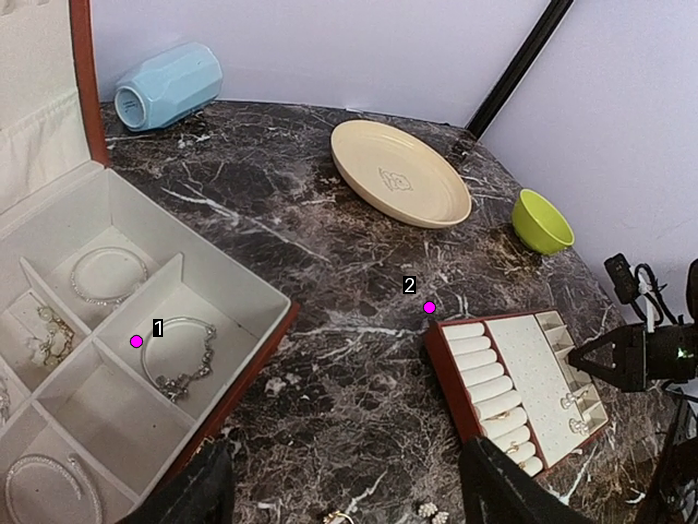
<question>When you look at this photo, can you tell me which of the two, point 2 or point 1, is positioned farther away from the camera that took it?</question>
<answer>Point 2.</answer>
